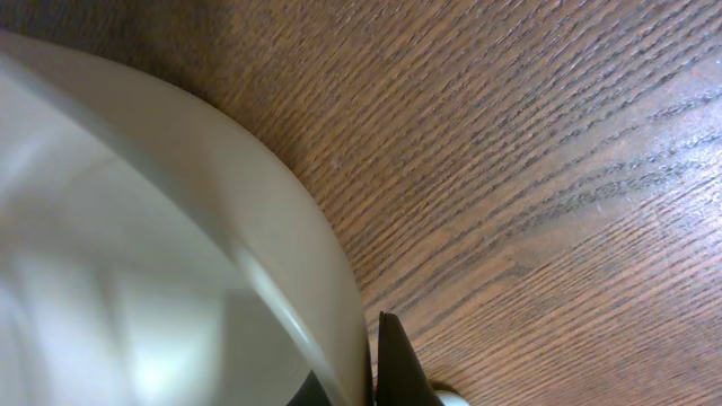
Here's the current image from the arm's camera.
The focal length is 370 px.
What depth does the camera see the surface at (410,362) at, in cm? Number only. 6.9
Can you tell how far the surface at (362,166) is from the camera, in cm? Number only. 11.2
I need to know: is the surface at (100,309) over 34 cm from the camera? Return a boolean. False
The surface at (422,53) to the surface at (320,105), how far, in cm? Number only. 3.2
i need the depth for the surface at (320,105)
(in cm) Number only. 10.8
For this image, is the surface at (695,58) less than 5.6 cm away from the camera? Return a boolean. False
